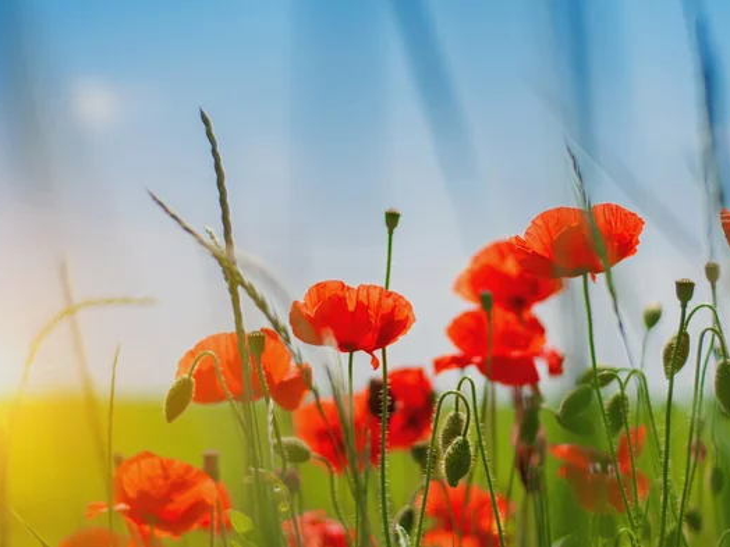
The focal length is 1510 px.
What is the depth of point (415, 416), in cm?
112.4
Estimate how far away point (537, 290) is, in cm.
112.0
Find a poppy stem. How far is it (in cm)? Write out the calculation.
Position in the image: (601, 398)
Endpoints: (581, 276), (631, 526)
Size in pixels = √((631 − 581)² + (526 − 276)²) = 255 px
Real size ≈ 12.6 cm
Depth = focal length × real size / size in pixels = 1510 × 12.6 / 255 = 74.6 cm
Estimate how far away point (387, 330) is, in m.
0.863
